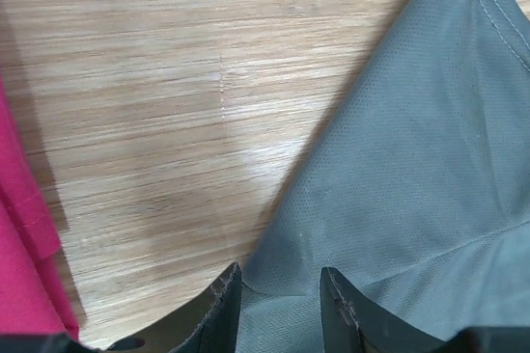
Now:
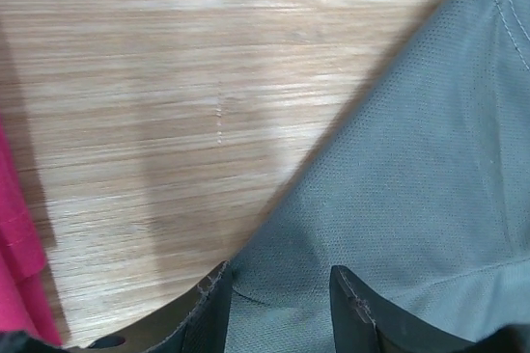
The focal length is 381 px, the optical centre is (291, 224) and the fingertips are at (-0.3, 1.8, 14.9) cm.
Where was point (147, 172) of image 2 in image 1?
[154, 150]
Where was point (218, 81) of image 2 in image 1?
[219, 56]
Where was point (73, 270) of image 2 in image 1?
[87, 252]
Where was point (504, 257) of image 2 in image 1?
[497, 225]
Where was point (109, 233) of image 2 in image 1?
[119, 214]
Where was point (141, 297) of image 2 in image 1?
[154, 276]
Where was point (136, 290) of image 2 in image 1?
[149, 270]
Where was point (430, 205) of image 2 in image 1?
[423, 183]
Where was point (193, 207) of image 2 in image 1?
[201, 184]
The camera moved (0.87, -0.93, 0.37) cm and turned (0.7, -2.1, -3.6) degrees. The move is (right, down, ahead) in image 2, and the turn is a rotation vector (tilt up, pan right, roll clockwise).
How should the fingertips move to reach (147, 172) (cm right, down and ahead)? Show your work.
Match in image 1: (154, 150)
Lens distortion: small
Corrected for the turn = (154, 150) rotated by (-0.7, 2.1, 3.6) degrees = (175, 148)
Shift in x = 175 - 147 = 28 px
Pixels from centre = 175 - 291 = -116 px
Depth = (focal length * move right - pixels from centre * move ahead) / shift = (381 * 0.87 - (-116) * 0.37) / 28 = (331.47 - (-42.92)) / 28 = 374.39 / 28 = 13.4 cm
Right of the camera = (x - centre x) * depth / focal length = (147 - 291) * 13.4 / 381 = -5.1 cm
Down from the camera = (y - centre y) * depth / focal length = (172 - 224) * 13.4 / 381 = -1.8 cm
Offset = (right, down, depth) - fingertips = (-5.1, -1.8, 13.4) - (-0.3, 1.8, 14.9) = (-4.8, -3.6, -1.5) cm
Between the fingers? no
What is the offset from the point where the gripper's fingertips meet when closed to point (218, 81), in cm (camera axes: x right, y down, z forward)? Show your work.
Match in image 1: (219, 56)
Lens distortion: small
Corrected for the turn = (219, 56) rotated by (-0.7, 2.1, 3.6) degrees = (244, 59)
Shift in x = 244 - 218 = 26 px
Pixels from centre = 244 - 291 = -47 px
Depth = (focal length * move right - pixels from centre * move ahead) / shift = (381 * 0.87 - (-47) * 0.37) / 26 = (331.47 - (-17.39)) / 26 = 348.86 / 26 = 13.4 cm
Right of the camera = (x - centre x) * depth / focal length = (218 - 291) * 13.4 / 381 = -2.6 cm
Down from the camera = (y - centre y) * depth / focal length = (81 - 224) * 13.4 / 381 = -5.0 cm
Offset = (right, down, depth) - fingertips = (-2.6, -5.0, 13.4) - (-0.3, 1.8, 14.9) = (-2.3, -6.8, -1.5) cm
Between the fingers? no
